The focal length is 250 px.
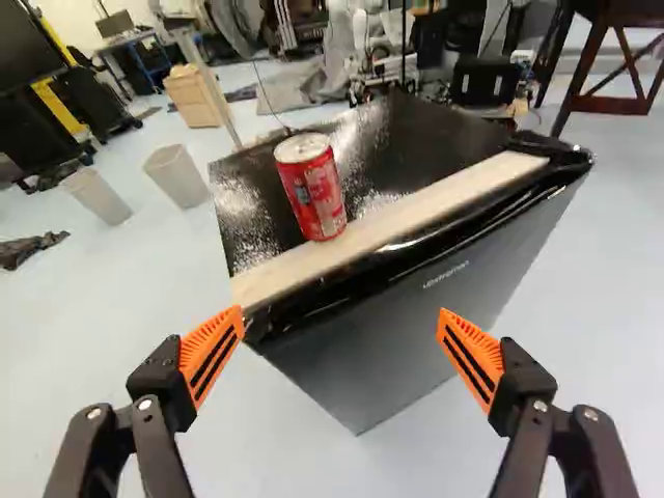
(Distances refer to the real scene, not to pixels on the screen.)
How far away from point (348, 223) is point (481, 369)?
221 mm

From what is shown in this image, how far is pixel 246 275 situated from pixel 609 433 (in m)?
0.301

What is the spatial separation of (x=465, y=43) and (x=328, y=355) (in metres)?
2.751

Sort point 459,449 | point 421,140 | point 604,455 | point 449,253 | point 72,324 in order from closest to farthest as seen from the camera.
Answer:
point 604,455 < point 449,253 < point 421,140 < point 459,449 < point 72,324

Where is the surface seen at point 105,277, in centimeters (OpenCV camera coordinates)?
(-150.9, 11.3, 155.5)

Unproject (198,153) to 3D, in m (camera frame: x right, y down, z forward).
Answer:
(-1.537, -1.144, 2.642)

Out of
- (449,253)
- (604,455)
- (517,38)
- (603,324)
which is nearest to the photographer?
(604,455)

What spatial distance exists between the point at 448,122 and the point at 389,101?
175 mm

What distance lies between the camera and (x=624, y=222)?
3.860ft

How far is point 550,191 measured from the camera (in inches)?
12.66

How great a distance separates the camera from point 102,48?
4.300m

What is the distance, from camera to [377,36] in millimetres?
2064

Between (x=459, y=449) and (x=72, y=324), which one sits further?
(x=72, y=324)

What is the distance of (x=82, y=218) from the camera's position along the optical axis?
2.140 metres

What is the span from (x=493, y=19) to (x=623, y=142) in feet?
3.905

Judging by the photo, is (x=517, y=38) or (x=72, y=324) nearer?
(x=72, y=324)

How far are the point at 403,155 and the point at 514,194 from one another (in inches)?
6.66

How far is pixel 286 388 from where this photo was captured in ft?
3.102

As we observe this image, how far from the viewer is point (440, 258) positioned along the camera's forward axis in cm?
29.2

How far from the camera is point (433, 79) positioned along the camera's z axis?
102.18 inches

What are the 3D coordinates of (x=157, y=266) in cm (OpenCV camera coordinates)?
(-115.8, 4.0, 154.3)

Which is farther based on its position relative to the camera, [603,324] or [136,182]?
[136,182]

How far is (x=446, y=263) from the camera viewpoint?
0.301 meters
